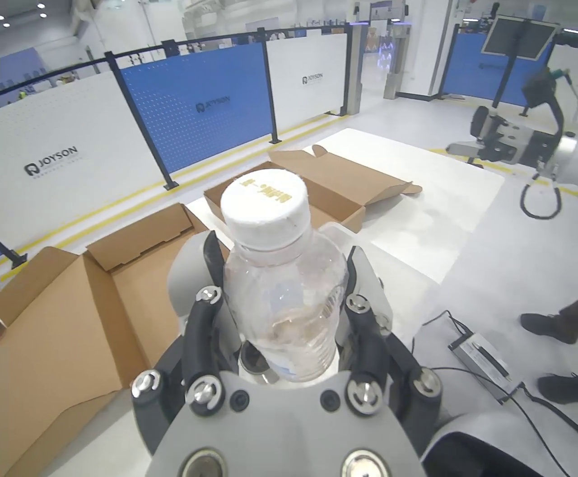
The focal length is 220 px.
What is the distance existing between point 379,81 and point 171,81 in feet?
11.869

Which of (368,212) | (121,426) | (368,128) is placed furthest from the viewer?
(368,128)

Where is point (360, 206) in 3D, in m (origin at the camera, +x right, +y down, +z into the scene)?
(0.160, -0.087, 0.454)

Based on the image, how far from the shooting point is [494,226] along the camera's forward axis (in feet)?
4.727

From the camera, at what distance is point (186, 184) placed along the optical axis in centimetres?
234.9

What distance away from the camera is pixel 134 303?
0.399 meters

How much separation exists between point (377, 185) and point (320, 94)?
3.216m

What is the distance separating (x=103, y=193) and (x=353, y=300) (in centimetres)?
268.1

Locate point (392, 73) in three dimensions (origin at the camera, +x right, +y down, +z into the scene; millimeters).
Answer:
(1913, -3090, 3652)

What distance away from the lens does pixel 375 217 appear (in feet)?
1.713

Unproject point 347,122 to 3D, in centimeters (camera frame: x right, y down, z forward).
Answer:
(93.1, -185.1, 313.3)

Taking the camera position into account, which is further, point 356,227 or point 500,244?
point 500,244

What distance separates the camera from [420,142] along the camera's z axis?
2.488m

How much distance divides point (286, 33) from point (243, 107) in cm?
101.5

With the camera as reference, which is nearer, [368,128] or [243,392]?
[243,392]

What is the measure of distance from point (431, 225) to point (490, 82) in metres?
4.734

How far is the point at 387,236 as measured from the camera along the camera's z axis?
47.5cm

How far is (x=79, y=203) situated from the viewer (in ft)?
6.290

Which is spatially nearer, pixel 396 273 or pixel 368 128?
pixel 396 273

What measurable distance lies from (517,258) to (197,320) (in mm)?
1881

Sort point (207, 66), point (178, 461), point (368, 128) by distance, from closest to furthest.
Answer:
1. point (178, 461)
2. point (207, 66)
3. point (368, 128)

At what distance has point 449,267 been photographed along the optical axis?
1.343ft

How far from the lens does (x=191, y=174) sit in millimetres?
2474
